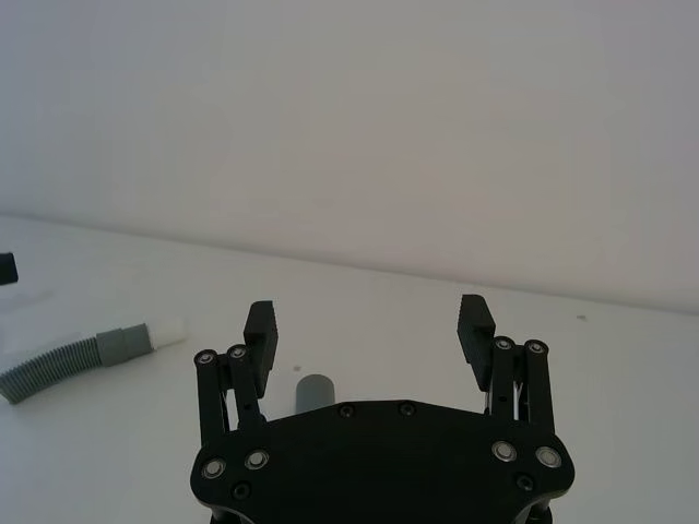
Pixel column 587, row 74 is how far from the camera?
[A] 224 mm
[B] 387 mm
B
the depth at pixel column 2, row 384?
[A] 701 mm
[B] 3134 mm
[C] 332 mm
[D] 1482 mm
C
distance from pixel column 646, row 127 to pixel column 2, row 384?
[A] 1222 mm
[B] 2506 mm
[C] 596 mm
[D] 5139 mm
C
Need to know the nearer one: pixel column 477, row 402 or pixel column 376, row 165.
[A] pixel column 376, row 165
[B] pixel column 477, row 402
B
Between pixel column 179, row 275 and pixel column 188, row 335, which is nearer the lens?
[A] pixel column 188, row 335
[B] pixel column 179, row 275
A
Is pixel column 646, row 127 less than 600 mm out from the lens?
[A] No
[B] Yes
B
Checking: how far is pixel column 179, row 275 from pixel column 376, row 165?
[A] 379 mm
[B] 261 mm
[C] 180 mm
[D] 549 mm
B
